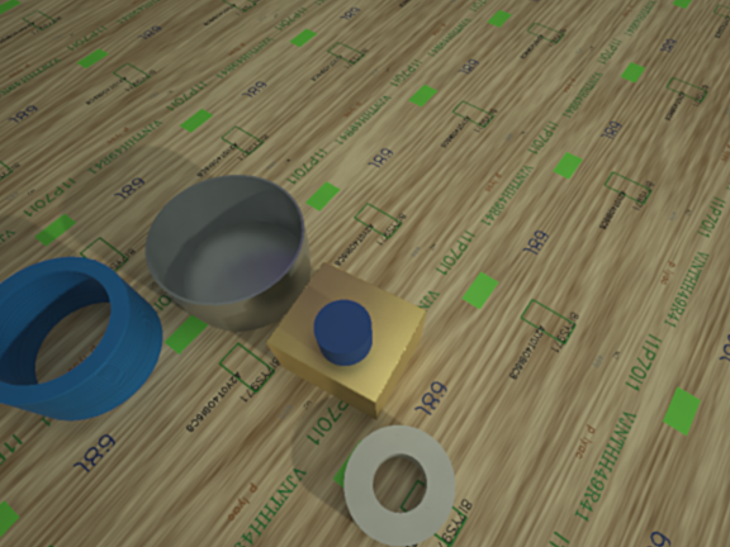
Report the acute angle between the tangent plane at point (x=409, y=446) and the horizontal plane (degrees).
Approximately 1 degree.
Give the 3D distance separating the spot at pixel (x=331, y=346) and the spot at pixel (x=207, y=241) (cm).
Approximately 17.5 cm.
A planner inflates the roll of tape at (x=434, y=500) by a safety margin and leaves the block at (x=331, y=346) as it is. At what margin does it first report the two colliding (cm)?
Approximately 0.9 cm.
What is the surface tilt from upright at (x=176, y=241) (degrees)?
Approximately 4 degrees.
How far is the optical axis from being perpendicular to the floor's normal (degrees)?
Approximately 60 degrees.
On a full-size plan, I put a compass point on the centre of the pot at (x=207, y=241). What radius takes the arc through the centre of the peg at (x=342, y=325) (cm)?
Approximately 11.1 cm.
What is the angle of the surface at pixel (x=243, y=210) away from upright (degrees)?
Approximately 6 degrees.
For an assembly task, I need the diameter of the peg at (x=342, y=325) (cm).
Approximately 3.2 cm.
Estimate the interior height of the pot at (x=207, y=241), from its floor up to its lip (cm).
Approximately 4.9 cm.
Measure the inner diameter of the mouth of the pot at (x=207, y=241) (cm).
Approximately 10.2 cm.
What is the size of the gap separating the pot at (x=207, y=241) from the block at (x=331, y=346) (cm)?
Approximately 1.5 cm.
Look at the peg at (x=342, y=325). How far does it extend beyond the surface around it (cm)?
Approximately 2.2 cm.
